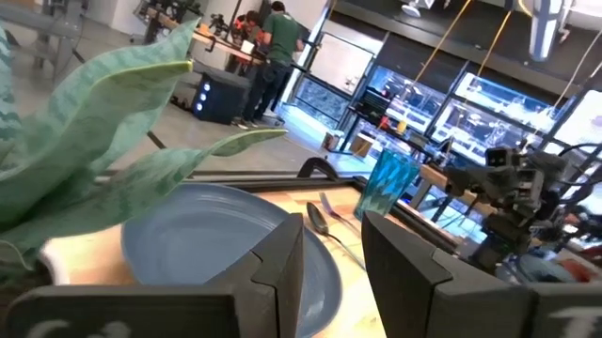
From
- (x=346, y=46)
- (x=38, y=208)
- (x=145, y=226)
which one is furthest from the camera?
(x=346, y=46)

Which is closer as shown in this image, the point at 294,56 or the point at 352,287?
the point at 352,287

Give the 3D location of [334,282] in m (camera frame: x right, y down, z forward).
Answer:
(0.038, 0.139, 0.383)

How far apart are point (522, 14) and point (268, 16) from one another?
3.247 meters

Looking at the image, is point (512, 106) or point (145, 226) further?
point (512, 106)

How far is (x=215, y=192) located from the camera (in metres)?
0.437

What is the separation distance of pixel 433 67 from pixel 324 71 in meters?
1.661

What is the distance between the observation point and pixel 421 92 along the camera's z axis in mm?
4449

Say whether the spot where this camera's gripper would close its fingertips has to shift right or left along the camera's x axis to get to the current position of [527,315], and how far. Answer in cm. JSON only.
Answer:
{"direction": "right", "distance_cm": 1.7}

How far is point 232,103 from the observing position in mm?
3528

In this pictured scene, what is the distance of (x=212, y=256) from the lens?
1.168 ft

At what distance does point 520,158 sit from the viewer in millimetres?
562

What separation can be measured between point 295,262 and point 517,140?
15.686ft

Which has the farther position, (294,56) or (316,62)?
(316,62)

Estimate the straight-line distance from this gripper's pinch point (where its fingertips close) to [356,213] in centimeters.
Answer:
58.6

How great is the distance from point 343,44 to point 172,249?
5088mm

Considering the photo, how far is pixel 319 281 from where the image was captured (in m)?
0.399

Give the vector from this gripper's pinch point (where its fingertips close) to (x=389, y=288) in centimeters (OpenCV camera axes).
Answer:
(1.3, 1.2, -2.9)

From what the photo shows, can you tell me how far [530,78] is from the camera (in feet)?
12.650

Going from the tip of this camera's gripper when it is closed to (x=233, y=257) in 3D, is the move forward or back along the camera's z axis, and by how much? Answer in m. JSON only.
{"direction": "forward", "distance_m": 0.261}

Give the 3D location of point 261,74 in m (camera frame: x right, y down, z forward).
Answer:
(-0.512, -1.167, 3.632)

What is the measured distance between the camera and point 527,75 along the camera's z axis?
387.0 centimetres

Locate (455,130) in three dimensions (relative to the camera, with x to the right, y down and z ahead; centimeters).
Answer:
(212.6, -59.2, 424.6)

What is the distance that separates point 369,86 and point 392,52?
0.617 meters

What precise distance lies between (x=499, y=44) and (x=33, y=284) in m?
5.030

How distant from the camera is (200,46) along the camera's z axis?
320.3 cm

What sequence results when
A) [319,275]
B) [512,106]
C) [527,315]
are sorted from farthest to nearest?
[512,106] → [319,275] → [527,315]
